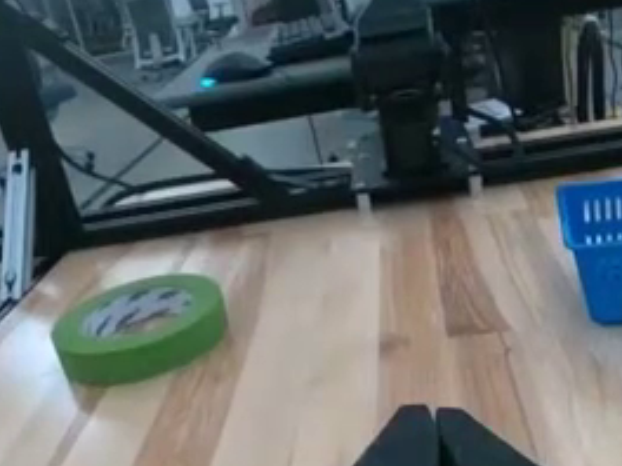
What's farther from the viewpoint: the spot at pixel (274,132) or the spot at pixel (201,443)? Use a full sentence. Between the spot at pixel (274,132) and the spot at pixel (201,443), the object deeper in the scene is the spot at pixel (274,132).
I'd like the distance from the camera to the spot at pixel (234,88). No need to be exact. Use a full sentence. From the viewpoint of this photo, the spot at pixel (234,88) is 1183 mm away.
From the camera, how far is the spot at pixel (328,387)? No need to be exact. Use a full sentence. The distance from the camera to the spot at pixel (328,387) is 444 mm.
